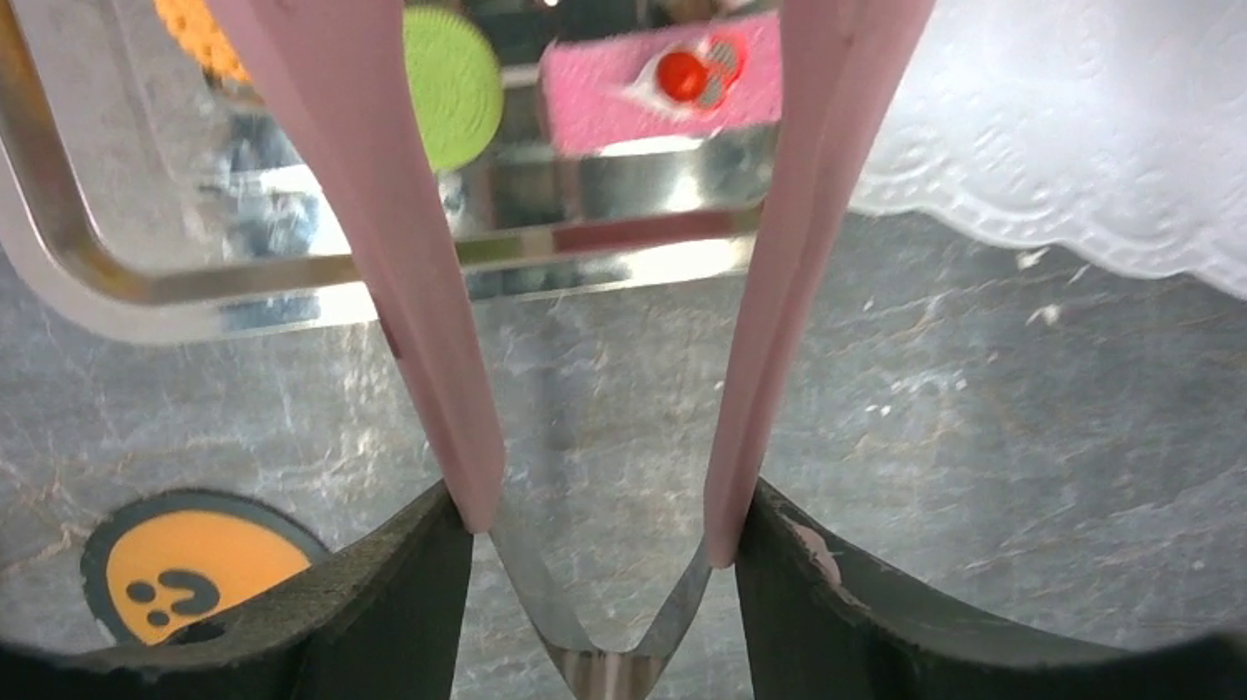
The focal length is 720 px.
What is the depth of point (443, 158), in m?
0.214
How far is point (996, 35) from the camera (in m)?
0.231
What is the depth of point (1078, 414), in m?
0.290
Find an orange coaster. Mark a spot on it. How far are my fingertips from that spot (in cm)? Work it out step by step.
Where the fingertips would meet: pixel (600, 492), depth ≈ 14.9 cm
Orange coaster: pixel (195, 549), depth ≈ 25.5 cm
Forward = object depth − fingertip depth = 25.5 − 14.9 = 10.6 cm
Right of the fingertips ≈ -14.6 cm
Down from the fingertips ≈ 3.4 cm
Straight-line distance = √(forward² + right² + down²) = √(10.6² + (-14.6)² + 3.4²) = 18.4 cm
